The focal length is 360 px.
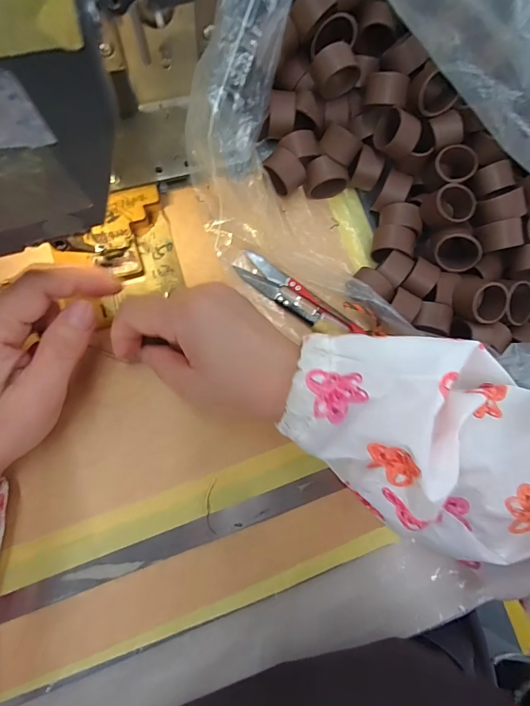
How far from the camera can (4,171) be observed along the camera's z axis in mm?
95

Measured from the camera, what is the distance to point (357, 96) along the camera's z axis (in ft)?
0.853

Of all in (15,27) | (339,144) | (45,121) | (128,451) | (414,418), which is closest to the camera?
(15,27)

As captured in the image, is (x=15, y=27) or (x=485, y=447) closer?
(x=15, y=27)

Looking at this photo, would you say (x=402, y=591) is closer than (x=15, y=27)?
No

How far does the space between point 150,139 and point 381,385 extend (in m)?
0.223

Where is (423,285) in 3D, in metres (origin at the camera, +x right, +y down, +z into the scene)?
(0.109, -0.046, 0.248)

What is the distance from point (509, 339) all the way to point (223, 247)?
0.695ft

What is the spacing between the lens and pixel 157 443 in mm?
234

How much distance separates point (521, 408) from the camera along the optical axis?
20.1 cm

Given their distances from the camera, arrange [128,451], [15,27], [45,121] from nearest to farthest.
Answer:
[15,27]
[45,121]
[128,451]

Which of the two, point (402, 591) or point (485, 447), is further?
point (402, 591)

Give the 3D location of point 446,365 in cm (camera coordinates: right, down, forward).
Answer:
(8.5, 0.6, 16.8)

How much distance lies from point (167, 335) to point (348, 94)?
0.736 feet

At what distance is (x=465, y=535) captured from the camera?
19.6 cm

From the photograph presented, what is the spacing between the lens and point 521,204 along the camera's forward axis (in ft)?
0.781

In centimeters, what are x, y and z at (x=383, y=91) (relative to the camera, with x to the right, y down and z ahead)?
(8.1, -17.9, 24.6)

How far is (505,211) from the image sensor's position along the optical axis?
23.8cm

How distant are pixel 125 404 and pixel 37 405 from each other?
0.064m

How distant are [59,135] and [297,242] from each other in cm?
19.3

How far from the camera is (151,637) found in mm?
216

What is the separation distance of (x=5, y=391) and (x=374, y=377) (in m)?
0.174

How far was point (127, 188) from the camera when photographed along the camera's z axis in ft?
0.800
